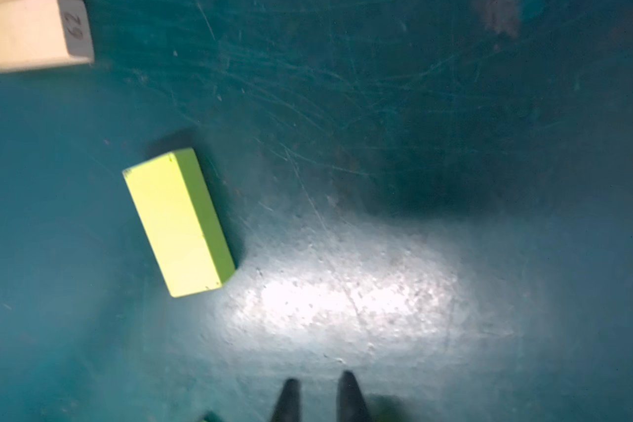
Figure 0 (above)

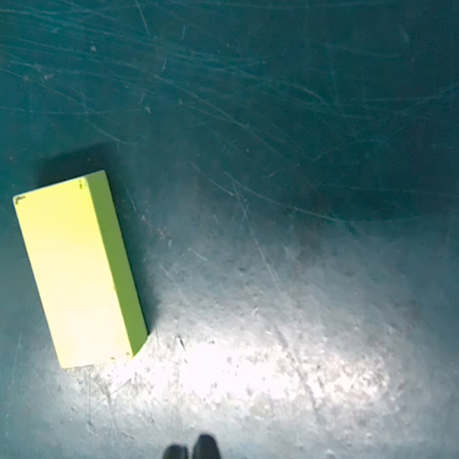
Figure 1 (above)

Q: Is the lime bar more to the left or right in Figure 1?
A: left
